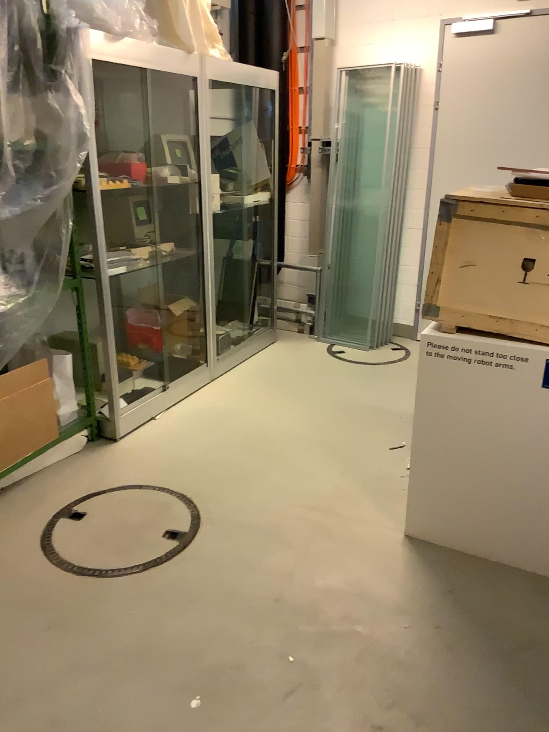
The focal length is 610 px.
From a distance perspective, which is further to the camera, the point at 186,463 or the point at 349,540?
the point at 186,463

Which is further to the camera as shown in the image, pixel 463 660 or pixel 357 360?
pixel 357 360

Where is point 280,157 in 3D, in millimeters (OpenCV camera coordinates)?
(52, -1520, 4609)

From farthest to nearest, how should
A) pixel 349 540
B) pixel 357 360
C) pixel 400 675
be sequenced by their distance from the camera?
pixel 357 360
pixel 349 540
pixel 400 675

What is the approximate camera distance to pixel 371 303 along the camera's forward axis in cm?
478

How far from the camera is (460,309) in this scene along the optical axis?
220 cm

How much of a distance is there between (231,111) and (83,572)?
306cm

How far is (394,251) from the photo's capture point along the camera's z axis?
4797 millimetres

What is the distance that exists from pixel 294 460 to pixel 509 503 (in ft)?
3.78

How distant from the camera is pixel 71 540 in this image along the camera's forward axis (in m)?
2.47

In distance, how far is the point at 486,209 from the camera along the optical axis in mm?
2035

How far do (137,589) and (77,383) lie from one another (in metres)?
1.32

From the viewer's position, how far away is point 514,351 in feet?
6.82

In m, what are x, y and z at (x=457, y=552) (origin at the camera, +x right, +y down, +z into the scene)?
(0.73, 0.76, 2.40)

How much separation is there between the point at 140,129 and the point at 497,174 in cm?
253

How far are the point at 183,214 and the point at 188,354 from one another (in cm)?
92

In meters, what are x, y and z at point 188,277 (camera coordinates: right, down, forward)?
(-0.55, -0.53, 3.98)

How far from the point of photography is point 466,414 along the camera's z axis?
224cm

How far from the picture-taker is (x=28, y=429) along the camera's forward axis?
287 cm

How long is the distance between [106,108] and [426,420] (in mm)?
3084

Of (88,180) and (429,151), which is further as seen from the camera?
(429,151)

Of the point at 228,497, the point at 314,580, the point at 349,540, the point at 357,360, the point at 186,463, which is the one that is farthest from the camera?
the point at 357,360

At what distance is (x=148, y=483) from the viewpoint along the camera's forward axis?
2.89 metres
